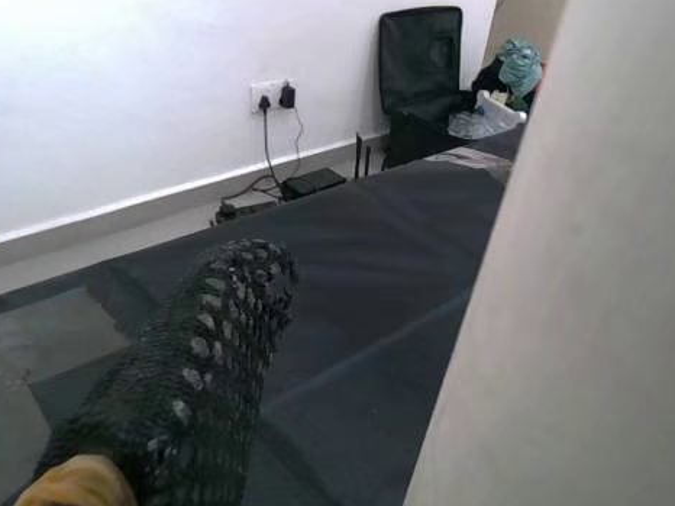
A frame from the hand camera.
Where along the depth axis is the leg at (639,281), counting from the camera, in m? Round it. ~0.06 metres
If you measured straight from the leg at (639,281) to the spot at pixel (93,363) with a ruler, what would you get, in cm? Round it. ~29 centimetres
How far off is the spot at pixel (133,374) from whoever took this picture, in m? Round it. ~0.07 metres
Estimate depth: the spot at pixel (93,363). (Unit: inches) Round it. ~12 inches
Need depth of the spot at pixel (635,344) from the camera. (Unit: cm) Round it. ~6 centimetres
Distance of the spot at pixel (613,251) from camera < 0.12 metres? Yep
